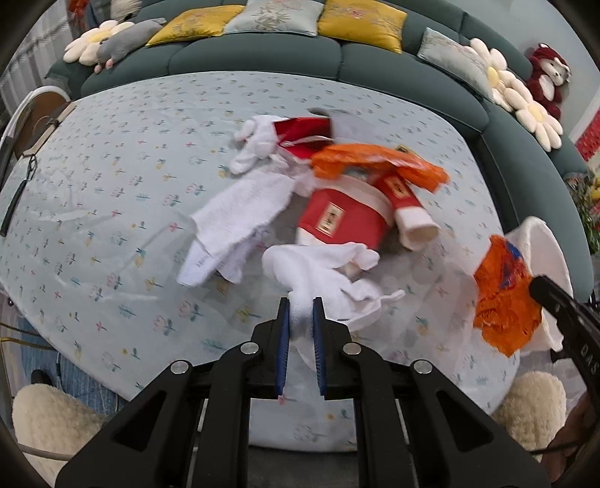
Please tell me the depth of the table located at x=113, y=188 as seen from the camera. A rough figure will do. Its depth is about 228 millimeters.
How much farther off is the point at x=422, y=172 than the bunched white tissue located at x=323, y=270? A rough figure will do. I'd say 36 millimeters.
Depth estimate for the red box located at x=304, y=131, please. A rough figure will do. Estimated at 236 millimeters.
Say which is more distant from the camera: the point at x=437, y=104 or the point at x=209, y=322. The point at x=437, y=104 is farther.
